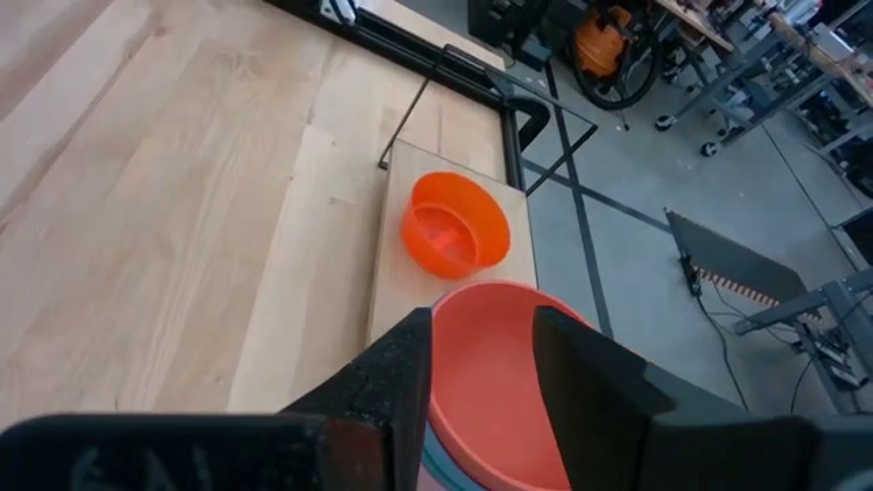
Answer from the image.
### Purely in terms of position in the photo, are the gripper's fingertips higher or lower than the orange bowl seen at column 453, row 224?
lower

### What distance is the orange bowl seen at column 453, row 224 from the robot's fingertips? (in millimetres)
393

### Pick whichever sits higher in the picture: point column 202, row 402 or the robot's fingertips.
the robot's fingertips

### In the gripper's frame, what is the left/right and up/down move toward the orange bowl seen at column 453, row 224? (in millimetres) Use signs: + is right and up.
6, -94

